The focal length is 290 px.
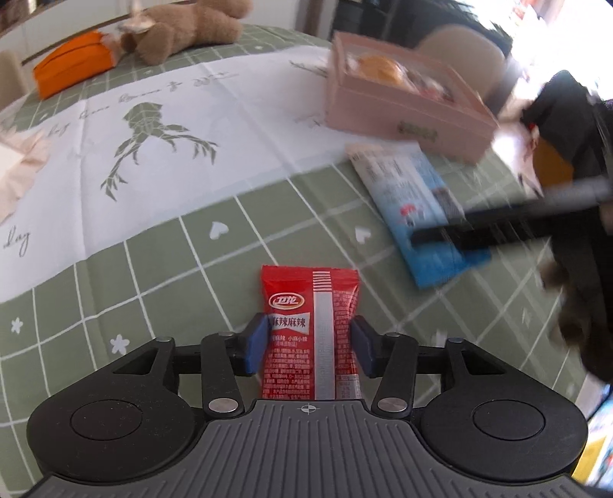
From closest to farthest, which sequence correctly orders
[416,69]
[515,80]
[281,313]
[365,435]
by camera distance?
[365,435] < [281,313] < [416,69] < [515,80]

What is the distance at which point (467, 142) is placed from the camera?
0.279 meters

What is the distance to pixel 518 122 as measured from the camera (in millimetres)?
2512

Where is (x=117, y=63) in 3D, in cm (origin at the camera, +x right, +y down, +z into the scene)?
(-33.1, -33.2, 33.6)

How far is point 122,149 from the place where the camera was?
0.755 ft

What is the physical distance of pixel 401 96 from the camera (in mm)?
244

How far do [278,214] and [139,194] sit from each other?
11.9 cm

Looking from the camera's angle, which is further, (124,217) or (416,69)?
(416,69)

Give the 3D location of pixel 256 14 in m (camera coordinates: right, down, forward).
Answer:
(-0.233, -1.120, 0.987)

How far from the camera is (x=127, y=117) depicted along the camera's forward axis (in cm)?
25.8

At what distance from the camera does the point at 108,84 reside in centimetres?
30.4

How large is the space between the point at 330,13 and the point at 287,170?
313.0 centimetres

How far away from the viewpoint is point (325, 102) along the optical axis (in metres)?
0.310

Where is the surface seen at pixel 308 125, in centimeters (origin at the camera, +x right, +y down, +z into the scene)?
(0.4, -13.5, 28.4)

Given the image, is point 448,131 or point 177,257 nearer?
point 177,257

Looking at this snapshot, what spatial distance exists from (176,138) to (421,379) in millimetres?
294

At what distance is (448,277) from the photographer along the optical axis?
0.616 feet

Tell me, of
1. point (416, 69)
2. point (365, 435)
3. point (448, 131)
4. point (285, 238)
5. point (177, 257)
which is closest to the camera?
point (365, 435)

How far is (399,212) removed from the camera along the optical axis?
0.712 ft

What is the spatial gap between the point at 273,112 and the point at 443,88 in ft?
0.902

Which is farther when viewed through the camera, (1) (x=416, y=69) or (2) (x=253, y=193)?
(1) (x=416, y=69)

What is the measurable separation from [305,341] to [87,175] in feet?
0.815

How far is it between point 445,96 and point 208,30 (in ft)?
1.331
